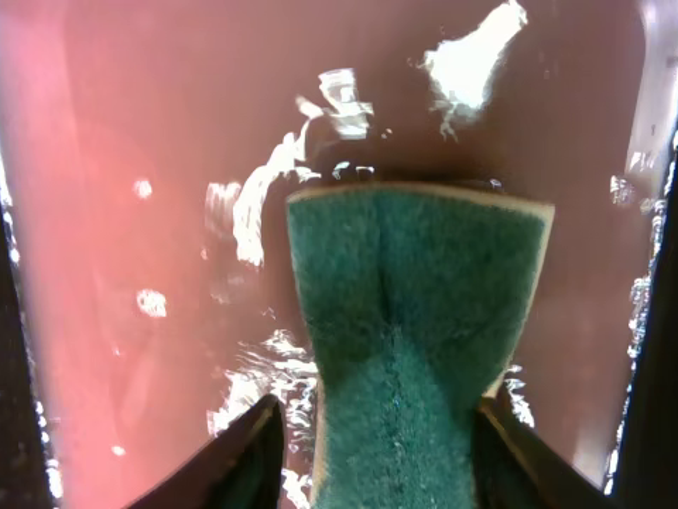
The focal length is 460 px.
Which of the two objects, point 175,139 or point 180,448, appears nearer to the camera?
point 175,139

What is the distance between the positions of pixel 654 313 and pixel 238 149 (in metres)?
0.113

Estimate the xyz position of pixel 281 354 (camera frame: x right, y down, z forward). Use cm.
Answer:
(-1.6, 2.8, 13.1)

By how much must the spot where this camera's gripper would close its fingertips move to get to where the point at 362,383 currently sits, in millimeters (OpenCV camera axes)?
(-3, -8, 0)

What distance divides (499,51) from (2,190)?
13.3 centimetres

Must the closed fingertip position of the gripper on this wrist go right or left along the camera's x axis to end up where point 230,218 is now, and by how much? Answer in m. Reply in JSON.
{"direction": "left", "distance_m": 0.036}

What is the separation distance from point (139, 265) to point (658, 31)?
140mm

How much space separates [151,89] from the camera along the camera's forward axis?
0.384ft

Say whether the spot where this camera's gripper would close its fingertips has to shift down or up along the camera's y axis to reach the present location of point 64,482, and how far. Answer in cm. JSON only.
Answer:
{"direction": "down", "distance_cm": 3.8}

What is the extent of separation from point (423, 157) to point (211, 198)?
5.6 cm

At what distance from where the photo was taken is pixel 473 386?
0.092 metres

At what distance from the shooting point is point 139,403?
14.3 cm

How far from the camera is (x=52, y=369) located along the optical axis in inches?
5.66

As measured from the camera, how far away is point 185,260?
0.421 feet

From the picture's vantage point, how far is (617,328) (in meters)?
0.113

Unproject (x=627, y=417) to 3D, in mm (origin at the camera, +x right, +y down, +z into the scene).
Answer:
(79, 45, 119)

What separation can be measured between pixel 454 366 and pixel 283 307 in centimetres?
5.3

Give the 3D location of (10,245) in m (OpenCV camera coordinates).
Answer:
(-0.090, -0.003, 0.133)

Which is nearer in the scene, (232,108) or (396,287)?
(396,287)

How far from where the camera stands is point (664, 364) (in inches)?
4.17

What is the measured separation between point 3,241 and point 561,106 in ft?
0.488

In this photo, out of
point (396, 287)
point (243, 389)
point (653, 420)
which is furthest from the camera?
point (243, 389)

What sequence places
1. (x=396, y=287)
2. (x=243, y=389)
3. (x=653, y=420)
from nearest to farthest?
(x=396, y=287) → (x=653, y=420) → (x=243, y=389)

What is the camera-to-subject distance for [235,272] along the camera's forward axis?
0.127 metres

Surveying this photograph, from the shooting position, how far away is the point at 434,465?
0.095m

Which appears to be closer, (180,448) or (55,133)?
(55,133)

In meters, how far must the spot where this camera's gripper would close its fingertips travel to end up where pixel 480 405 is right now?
0.022
